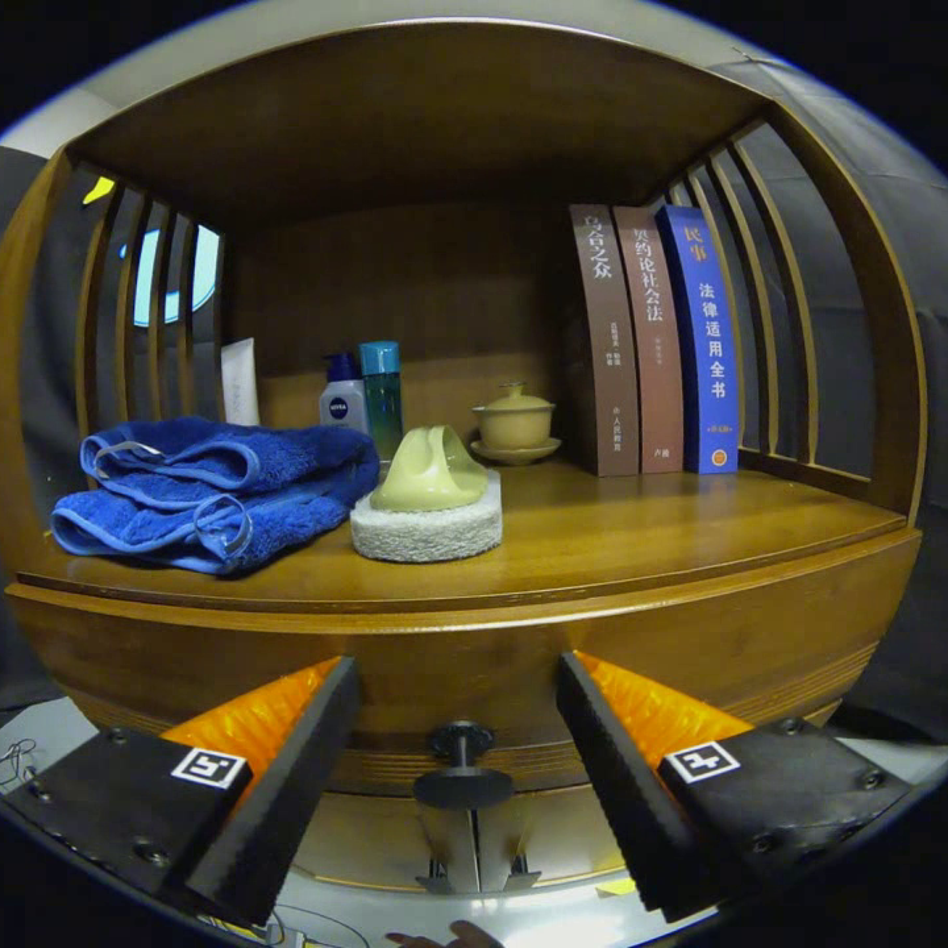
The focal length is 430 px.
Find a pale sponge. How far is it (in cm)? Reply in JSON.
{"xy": [396, 535], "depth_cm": 18.0}
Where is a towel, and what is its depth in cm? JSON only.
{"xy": [186, 478], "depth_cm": 20.0}
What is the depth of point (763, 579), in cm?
13.4
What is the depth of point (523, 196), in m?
0.398
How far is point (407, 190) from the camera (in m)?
0.371
